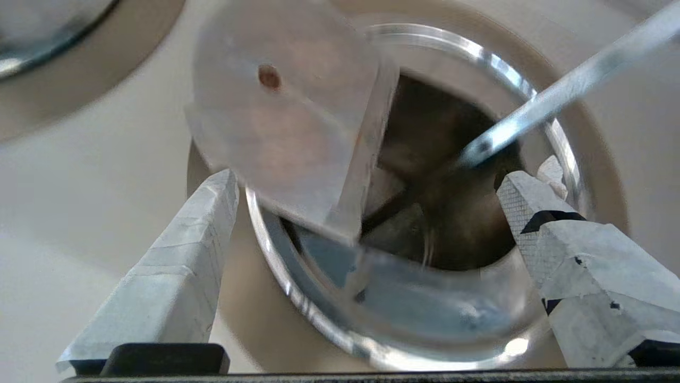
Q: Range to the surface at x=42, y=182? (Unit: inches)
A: 7.6 inches
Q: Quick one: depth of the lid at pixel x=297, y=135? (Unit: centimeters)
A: 19.5 centimeters
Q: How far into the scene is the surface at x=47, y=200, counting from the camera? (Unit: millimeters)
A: 190 millimeters
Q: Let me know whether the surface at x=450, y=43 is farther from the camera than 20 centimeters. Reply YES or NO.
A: YES
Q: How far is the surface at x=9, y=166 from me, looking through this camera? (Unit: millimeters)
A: 191 millimeters
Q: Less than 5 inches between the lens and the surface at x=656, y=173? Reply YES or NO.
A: NO
